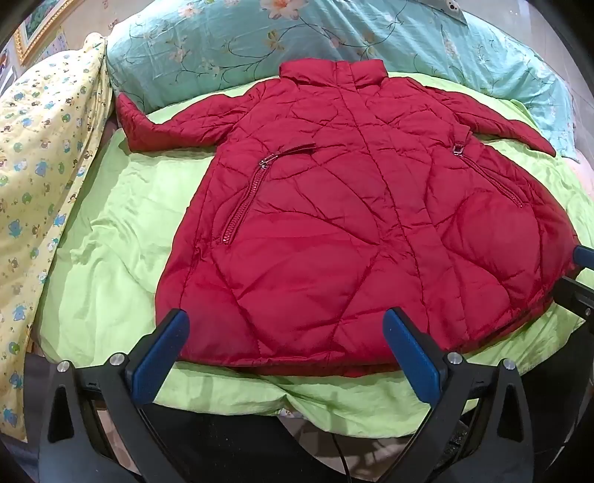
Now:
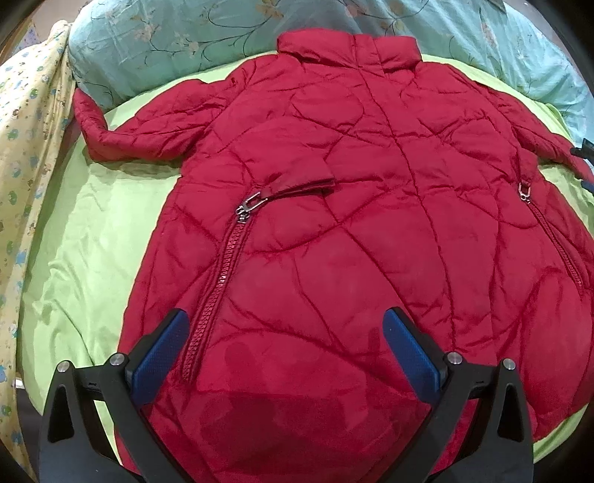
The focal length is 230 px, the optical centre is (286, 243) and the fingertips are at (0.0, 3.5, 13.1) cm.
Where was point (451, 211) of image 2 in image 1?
[392, 160]
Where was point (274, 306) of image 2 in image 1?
[283, 201]
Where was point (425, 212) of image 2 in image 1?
[373, 161]
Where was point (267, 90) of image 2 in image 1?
[274, 102]
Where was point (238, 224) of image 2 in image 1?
[261, 168]
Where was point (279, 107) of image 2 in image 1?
[283, 112]
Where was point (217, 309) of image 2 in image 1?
[249, 205]
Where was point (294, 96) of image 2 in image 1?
[293, 106]
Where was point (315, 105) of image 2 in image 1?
[306, 110]
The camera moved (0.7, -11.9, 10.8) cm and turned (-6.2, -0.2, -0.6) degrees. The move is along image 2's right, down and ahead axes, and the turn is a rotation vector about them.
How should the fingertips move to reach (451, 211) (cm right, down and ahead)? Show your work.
Same point in image 1: (392, 160)
Lens distortion: too large to triangulate
Estimated depth ≈ 16.0 cm
Right of the camera ≈ 14.3 cm
Down from the camera ≈ -2.8 cm
From the fingertips = (right, down, depth) - fingertips = (14.3, -2.8, 16.0) - (0.0, 3.5, 13.1) = (14.3, -6.3, 2.9) cm
Is that point where the fingertips would close? no
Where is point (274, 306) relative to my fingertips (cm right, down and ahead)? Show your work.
Same point in image 1: (283, 201)
Lens distortion: small
Without the rotation = (283, 201) rotated by (6.2, 0.2, 0.6) degrees = (284, 175)
Parallax in y = 175 - 306 = -131 px
Pixels from centre = 175 - 243 = -68 px
Depth = (focal length * move down - pixels from centre * move ahead) / parallax = (230 * (-11.9) - (-68) * 10.8) / (-131) = (-2737 - (-734.4)) / (-131) = -2002.6 / (-131) = 15.3 cm
Right of the camera = (x - centre x) * depth / focal length = (274 - 286) * 15.3 / 230 = -0.8 cm
Down from the camera = (y - centre y) * depth / focal length = (306 - 243) * 15.3 / 230 = 4.2 cm
From the fingertips = (right, down, depth) - fingertips = (-0.8, 4.2, 15.3) - (0.0, 3.5, 13.1) = (-0.8, 0.7, 2.2) cm
Is that point where the fingertips would close? no
